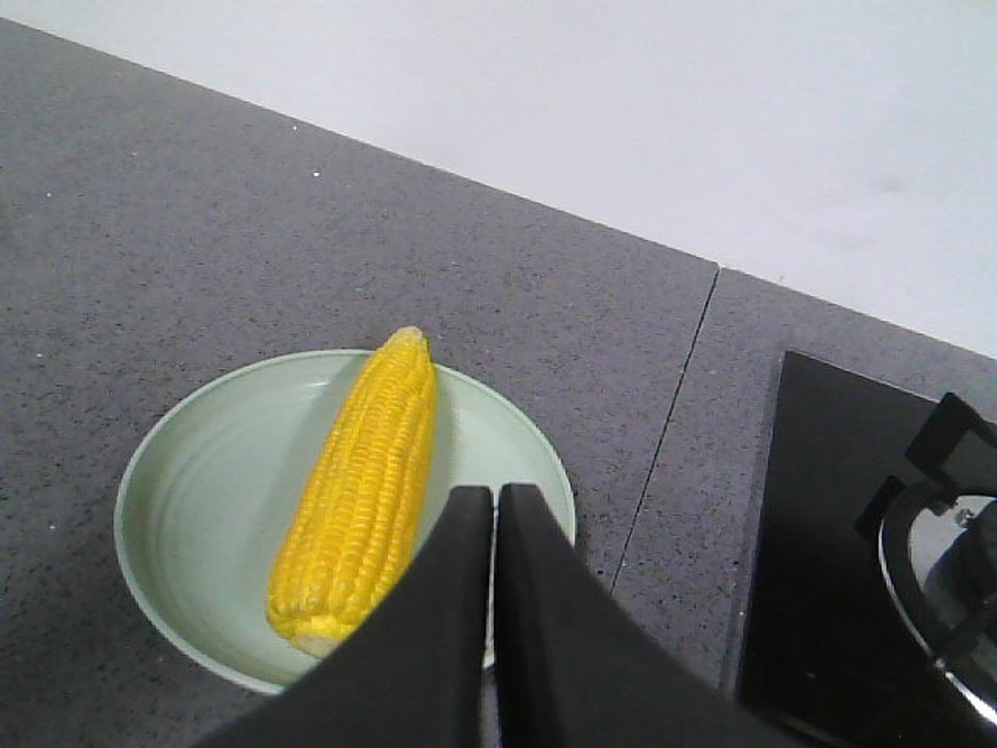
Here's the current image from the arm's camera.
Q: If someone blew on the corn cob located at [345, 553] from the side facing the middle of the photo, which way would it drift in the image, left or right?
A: left
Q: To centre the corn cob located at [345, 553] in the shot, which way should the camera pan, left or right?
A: left
